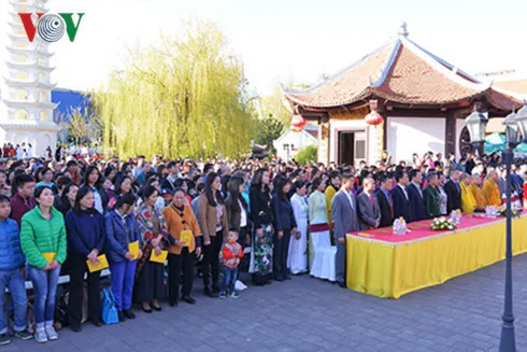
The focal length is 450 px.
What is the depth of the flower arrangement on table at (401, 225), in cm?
714.8
